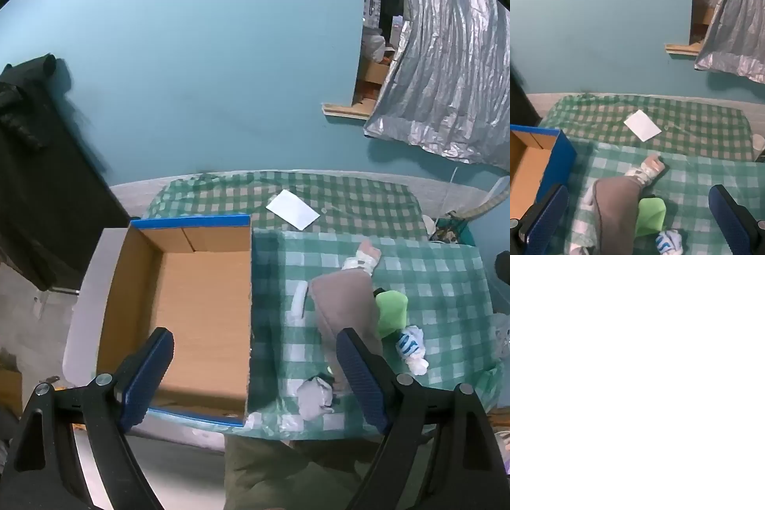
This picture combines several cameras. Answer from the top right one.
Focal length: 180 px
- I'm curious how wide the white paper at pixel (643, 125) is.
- 11.7 centimeters
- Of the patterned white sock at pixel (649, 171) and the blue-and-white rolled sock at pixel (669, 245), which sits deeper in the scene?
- the patterned white sock
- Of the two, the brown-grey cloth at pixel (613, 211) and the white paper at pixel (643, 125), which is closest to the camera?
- the brown-grey cloth
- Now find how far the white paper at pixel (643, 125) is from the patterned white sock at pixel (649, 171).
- 55.4 centimeters
